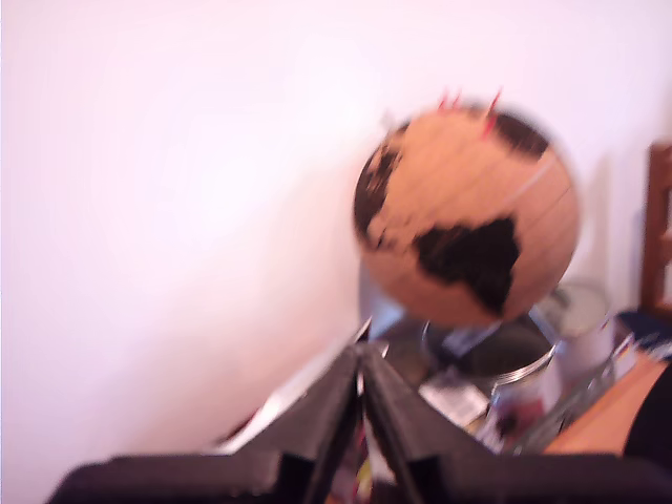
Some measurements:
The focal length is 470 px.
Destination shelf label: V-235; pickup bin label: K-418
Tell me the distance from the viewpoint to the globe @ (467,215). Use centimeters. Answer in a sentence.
Its depth is about 42.6 cm.
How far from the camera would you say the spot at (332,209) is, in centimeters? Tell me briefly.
Somewhere near 62.3 cm.
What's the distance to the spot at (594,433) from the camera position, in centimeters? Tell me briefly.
60.3 cm or so.
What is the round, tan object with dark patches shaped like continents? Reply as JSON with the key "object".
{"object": "globe"}
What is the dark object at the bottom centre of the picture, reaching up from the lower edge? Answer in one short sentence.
It is a gripper with dark fingers.
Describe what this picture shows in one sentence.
A dark gripper points toward a cork-coloured globe with red pins in it, set among jars and other clutter in front of a pale wall.
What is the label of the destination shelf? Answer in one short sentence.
The destination shelf label is V-235.
